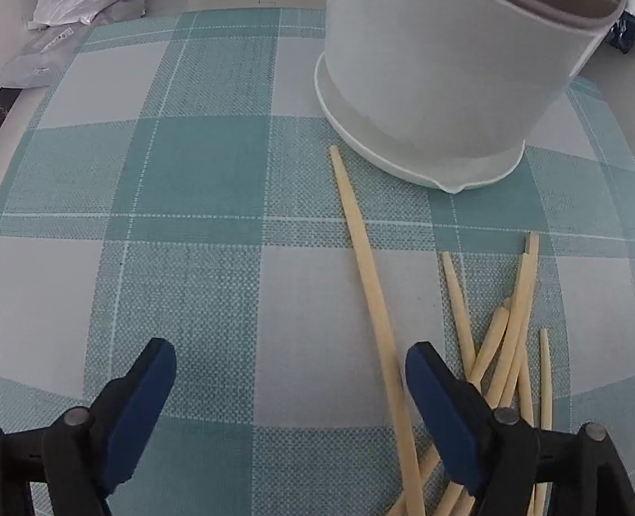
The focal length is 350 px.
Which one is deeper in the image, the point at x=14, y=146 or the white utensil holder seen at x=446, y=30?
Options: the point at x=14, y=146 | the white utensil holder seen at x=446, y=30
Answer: the point at x=14, y=146
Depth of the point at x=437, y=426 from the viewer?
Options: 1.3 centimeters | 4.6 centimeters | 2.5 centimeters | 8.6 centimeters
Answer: 8.6 centimeters
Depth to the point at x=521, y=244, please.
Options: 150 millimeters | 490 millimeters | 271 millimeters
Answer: 150 millimeters
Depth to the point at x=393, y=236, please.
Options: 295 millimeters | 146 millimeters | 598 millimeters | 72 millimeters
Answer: 146 millimeters
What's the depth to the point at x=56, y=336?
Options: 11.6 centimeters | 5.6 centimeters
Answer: 11.6 centimeters
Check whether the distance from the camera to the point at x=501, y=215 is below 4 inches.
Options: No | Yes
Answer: No
